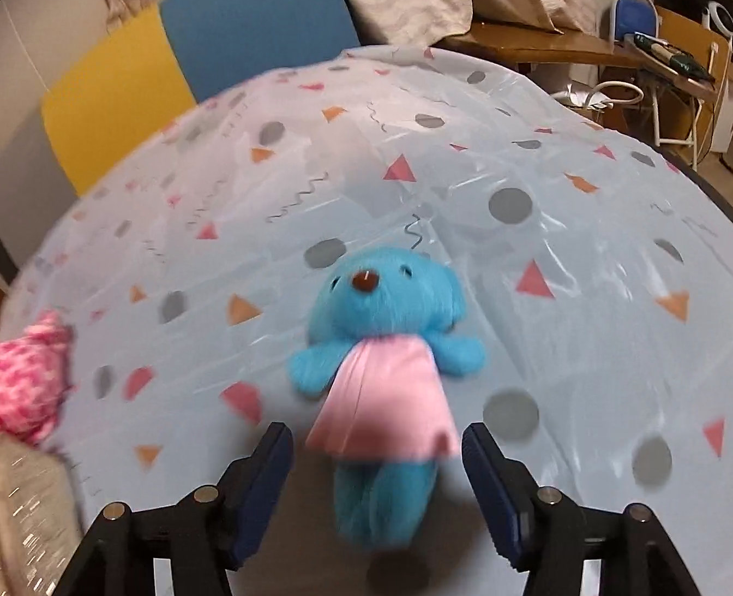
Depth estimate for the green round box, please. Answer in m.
not visible

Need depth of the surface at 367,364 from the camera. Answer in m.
0.141 m

